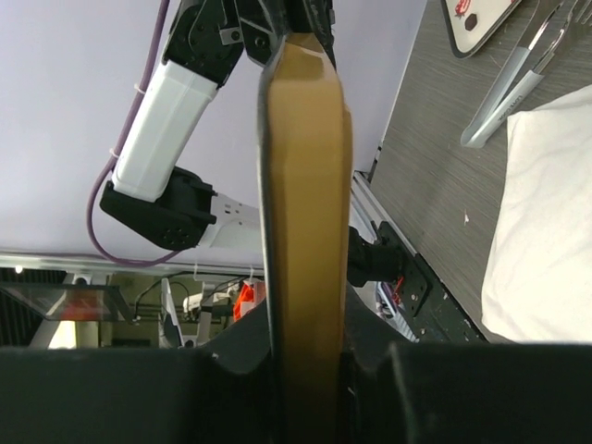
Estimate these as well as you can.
Q: What's the depth of the spot at pixel (404, 253) in this frame?
A: 65.8 cm.
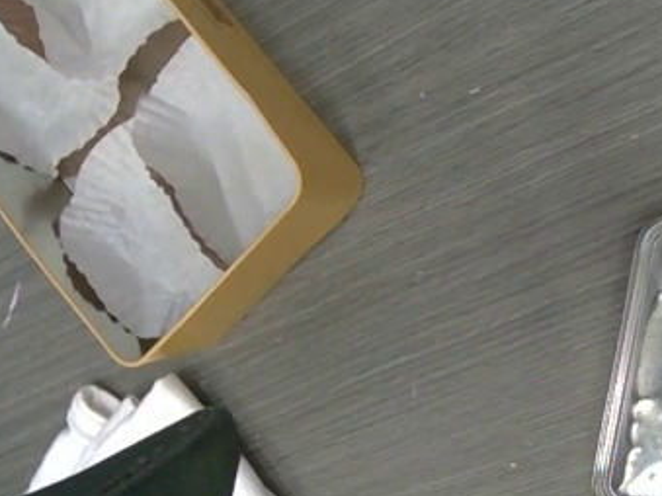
Q: What's the depth of the spot at pixel (315, 186) in this frame?
A: 31.9 cm.
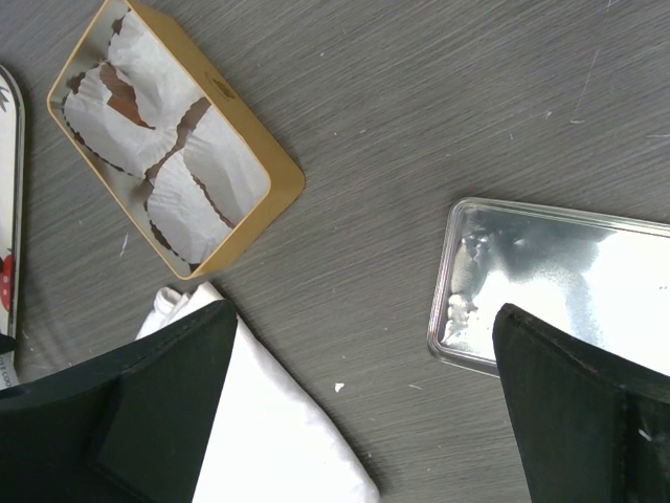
Q: What's the depth of the spot at pixel (172, 434) in this frame?
A: 10.7 cm.
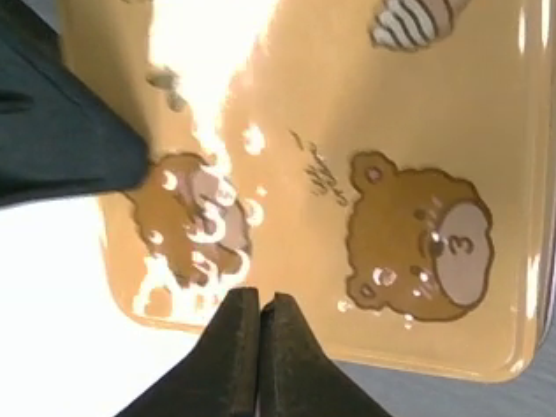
Q: What's the depth of the spot at pixel (321, 32) in this frame?
A: 16.5 cm.
